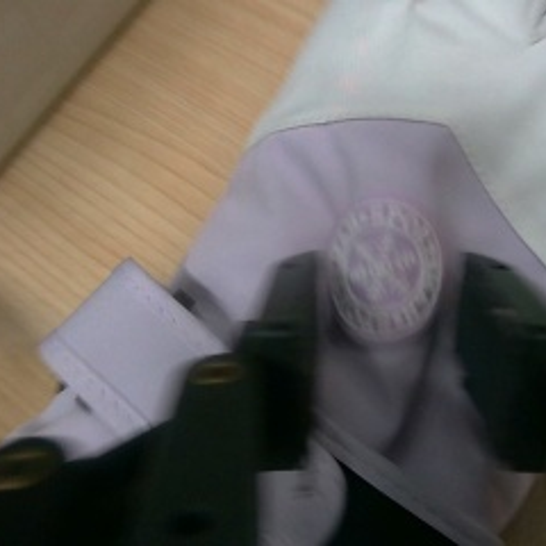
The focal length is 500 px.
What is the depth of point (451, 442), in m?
0.10
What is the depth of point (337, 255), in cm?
12.1
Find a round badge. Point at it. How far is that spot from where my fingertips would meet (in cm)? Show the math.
Where the fingertips would meet: pixel (379, 310), depth ~ 11.2 cm
Round badge: pixel (385, 251), depth ~ 11.9 cm
Ahead = object depth - fingertip depth = 11.9 - 11.2 = 0.7 cm
Right of the fingertips ~ 0.2 cm
Down from the fingertips ~ -1.4 cm
Total distance = sqrt(ahead**2 + right**2 + down**2) = sqrt(0.7**2 + 0.2**2 + (-1.4)**2) = 1.6 cm
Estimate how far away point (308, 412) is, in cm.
7.7
